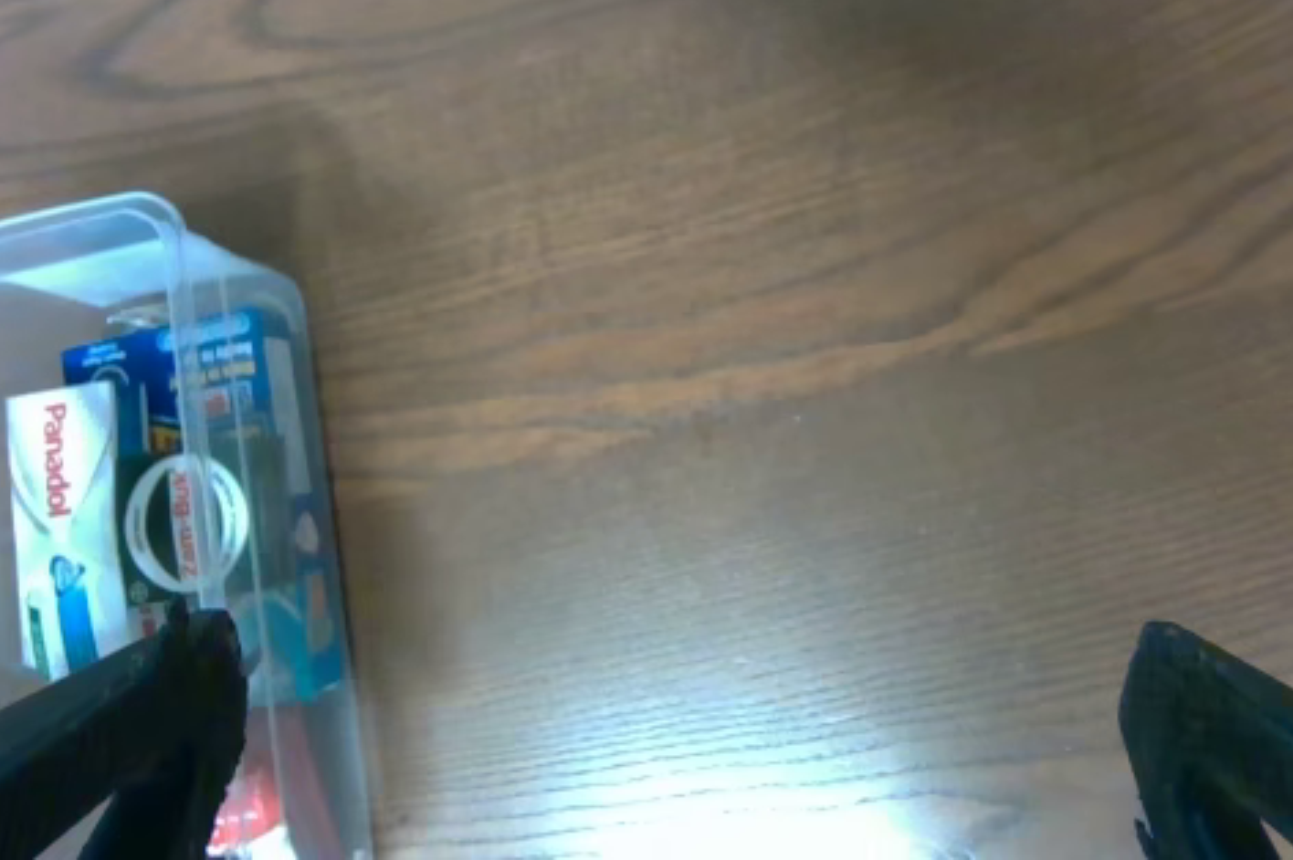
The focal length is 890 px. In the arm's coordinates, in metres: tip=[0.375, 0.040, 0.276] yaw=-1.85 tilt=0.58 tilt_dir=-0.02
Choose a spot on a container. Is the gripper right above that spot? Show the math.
Container: pixel (17, 288)
Where the gripper would land: (797, 532)
Offset right in the picture ≈ -0.332 m
Offset up in the picture ≈ 0.099 m
Picture right, in the arm's axes = (cos(yaw), sin(yaw)) = (cos(-1.85), sin(-1.85)) = (-0.276, -0.961)
Picture up, in the arm's axes = (-sin(yaw), cos(yaw)) = (0.961, -0.276)
Move = offset right × picture right + offset up × picture up = -0.332 × (-0.276, -0.961) + 0.099 × (0.961, -0.276) = (0.187, 0.292) m
Target = tip + move = (0.375, 0.040) + (0.187, 0.292) = (0.562, 0.332) m
Length of the move = √(0.187² + 0.292²) = 0.347 m
Lined up (within 0.02 m)? 0.347 ≥ 0.02, so no
